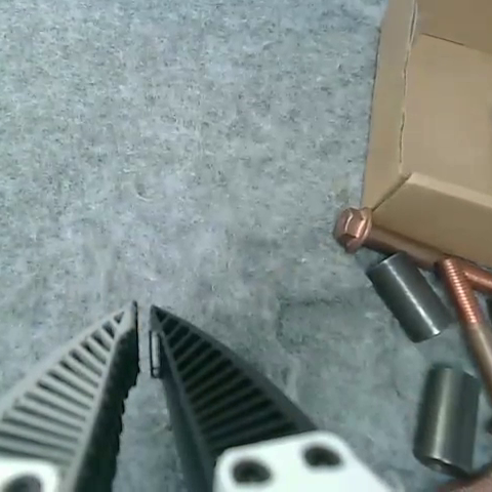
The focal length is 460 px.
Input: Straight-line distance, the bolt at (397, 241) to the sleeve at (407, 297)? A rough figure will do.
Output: 1in.
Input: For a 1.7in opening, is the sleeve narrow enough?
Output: Yes.
